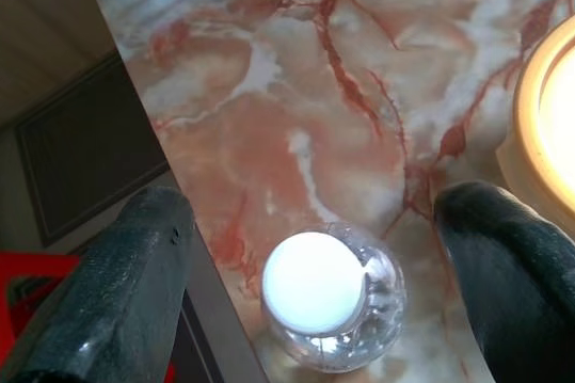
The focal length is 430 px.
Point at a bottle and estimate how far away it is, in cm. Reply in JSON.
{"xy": [334, 296], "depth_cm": 11.4}
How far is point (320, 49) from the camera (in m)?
0.304
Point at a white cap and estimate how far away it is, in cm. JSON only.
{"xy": [313, 276], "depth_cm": 11.7}
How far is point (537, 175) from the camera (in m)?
0.185
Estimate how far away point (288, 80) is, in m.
0.303
